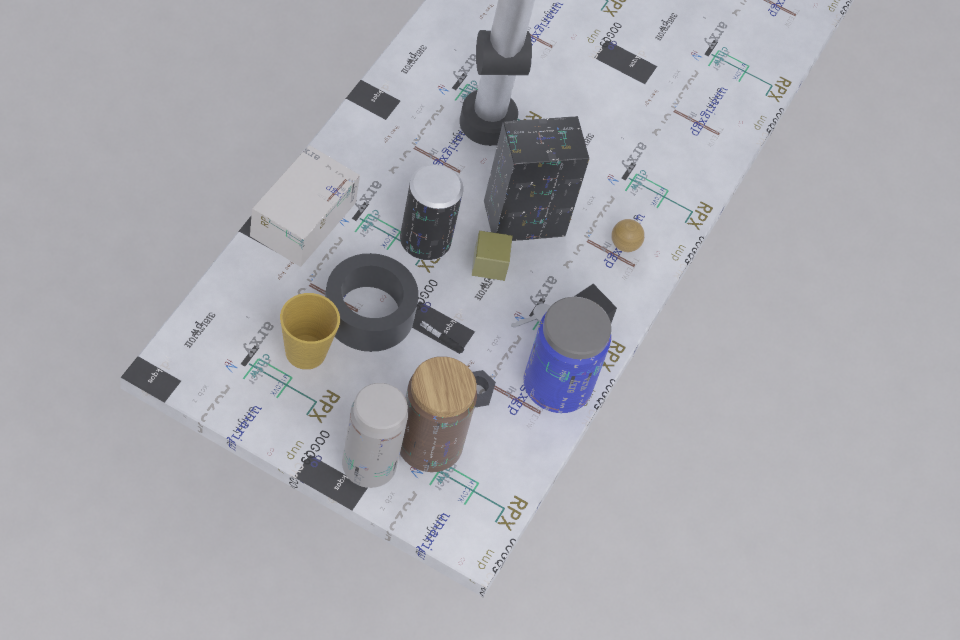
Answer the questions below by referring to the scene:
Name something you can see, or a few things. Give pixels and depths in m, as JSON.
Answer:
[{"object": "jar", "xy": [374, 435], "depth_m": 2.208}, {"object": "cube", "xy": [492, 255], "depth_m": 2.464}]

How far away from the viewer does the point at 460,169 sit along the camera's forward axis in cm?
258.2

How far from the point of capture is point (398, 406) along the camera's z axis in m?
2.212

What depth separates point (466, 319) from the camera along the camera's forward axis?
2460 millimetres

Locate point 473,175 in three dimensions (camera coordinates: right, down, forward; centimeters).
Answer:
(-0.8, -18.9, 258.0)

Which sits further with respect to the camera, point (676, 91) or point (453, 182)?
point (676, 91)

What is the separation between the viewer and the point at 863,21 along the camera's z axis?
375.7 centimetres

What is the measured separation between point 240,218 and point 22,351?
0.434m

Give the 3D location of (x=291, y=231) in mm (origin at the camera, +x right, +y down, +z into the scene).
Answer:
(-231, -108, 2418)

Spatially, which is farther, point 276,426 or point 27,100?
point 27,100

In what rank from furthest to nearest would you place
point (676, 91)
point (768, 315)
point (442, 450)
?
point (768, 315) → point (676, 91) → point (442, 450)

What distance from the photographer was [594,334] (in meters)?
2.305

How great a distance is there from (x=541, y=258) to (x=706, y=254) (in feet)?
3.088

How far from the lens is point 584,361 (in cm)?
230.4

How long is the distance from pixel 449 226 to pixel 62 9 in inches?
52.72

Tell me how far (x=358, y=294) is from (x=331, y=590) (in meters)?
0.686

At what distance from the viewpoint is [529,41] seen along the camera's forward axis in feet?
8.145

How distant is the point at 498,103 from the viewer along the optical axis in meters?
2.556
